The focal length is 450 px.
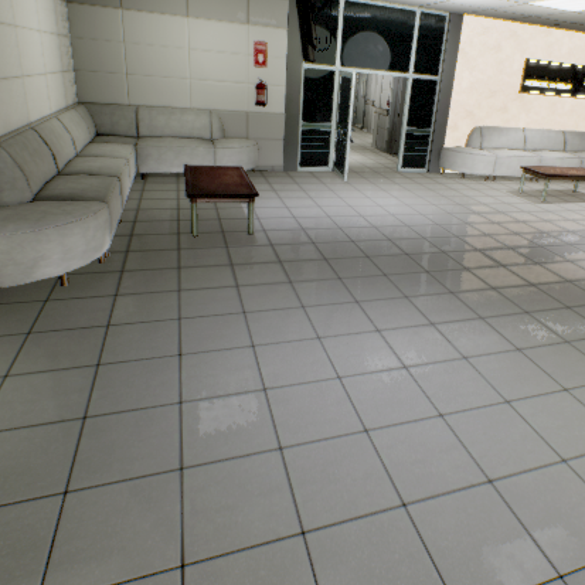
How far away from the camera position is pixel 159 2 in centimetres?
728

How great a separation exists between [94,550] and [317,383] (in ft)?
4.71

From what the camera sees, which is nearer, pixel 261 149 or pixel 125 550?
pixel 125 550

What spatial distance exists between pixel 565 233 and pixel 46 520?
6668mm

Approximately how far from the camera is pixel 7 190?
13.7 ft

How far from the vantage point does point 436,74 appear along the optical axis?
8.74 metres

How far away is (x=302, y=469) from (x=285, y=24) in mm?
7807

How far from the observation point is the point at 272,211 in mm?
6473

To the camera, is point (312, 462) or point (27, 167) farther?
point (27, 167)

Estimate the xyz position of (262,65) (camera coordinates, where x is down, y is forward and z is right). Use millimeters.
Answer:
(-4184, 8019, -531)

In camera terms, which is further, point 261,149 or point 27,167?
point 261,149

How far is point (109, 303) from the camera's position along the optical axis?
400cm

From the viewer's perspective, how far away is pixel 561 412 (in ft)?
9.29

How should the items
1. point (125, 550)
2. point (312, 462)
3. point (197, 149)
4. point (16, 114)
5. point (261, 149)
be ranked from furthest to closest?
point (261, 149) > point (197, 149) > point (16, 114) > point (312, 462) > point (125, 550)

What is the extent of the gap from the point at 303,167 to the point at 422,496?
7.64 metres

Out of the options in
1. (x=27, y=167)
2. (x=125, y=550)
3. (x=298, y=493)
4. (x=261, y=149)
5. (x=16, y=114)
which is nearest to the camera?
(x=125, y=550)

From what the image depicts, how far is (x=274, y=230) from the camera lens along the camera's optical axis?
577 cm

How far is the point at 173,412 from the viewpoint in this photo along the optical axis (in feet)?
9.40

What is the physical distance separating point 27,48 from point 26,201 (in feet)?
7.29

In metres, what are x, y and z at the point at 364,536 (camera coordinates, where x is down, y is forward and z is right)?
(1.07, 2.16, 0.34)

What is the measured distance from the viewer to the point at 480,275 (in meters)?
4.72

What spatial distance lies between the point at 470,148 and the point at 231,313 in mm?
7594

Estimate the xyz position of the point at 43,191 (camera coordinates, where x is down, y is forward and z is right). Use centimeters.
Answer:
(-100, 464, -235)
